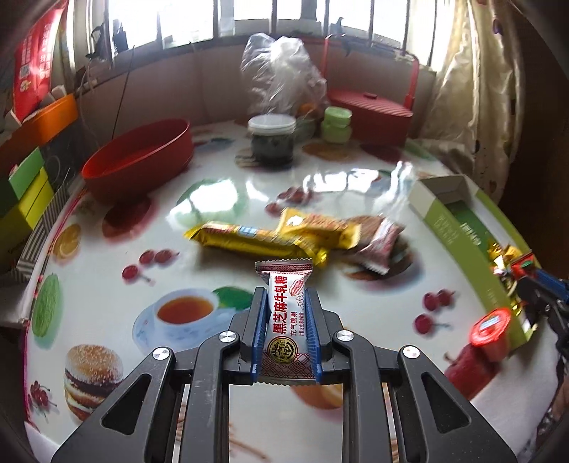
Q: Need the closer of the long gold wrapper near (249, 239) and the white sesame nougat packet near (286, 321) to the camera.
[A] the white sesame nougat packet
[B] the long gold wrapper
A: [A] the white sesame nougat packet
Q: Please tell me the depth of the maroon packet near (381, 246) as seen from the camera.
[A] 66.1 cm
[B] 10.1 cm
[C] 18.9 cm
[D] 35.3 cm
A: [C] 18.9 cm
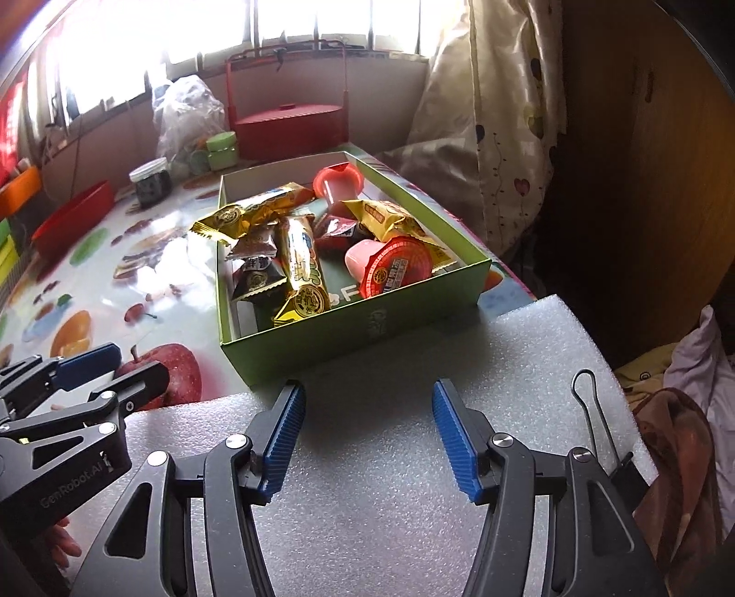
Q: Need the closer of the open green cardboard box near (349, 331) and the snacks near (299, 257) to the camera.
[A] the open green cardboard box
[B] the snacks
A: [A] the open green cardboard box
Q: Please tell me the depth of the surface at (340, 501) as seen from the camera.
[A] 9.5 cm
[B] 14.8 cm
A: [A] 9.5 cm
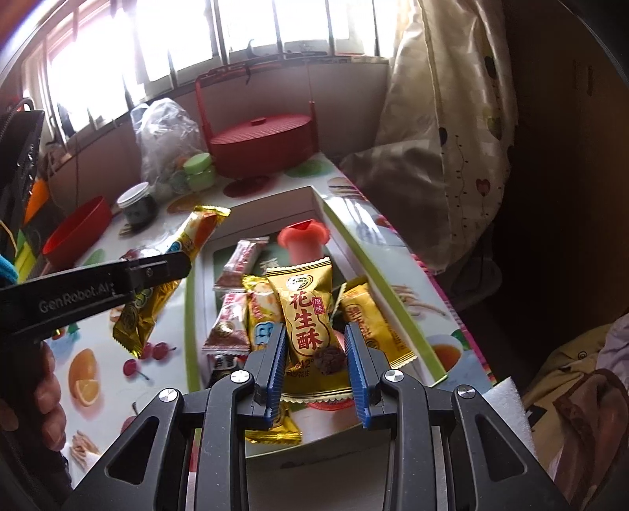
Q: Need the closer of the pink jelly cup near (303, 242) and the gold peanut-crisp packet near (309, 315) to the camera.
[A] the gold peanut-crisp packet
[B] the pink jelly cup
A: [A] the gold peanut-crisp packet
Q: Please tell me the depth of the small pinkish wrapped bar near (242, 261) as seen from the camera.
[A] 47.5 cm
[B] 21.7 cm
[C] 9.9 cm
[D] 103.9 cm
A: [B] 21.7 cm
